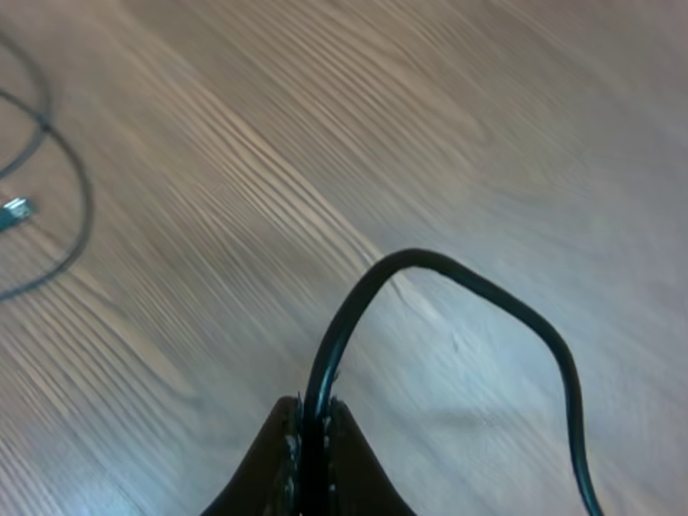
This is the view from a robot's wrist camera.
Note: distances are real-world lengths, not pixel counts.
Question: How far off is the spot at pixel (546, 112) from the spot at pixel (598, 63)? A rough figure will do. Tell me briefly.
Answer: Close to 58 mm.

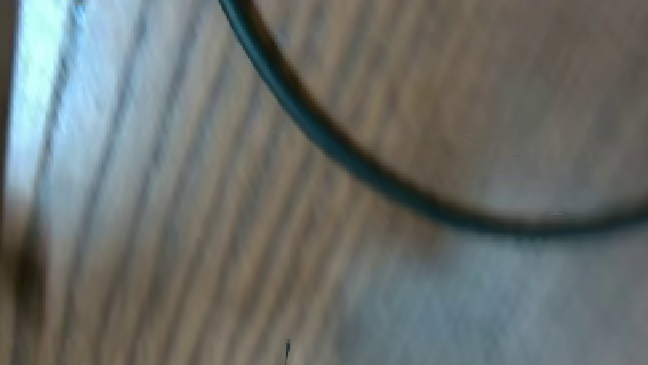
Question: How far off is the spot at pixel (207, 44) from the spot at pixel (356, 173)? A rough figure will do. Tell me briefly.
Answer: Close to 37 mm.

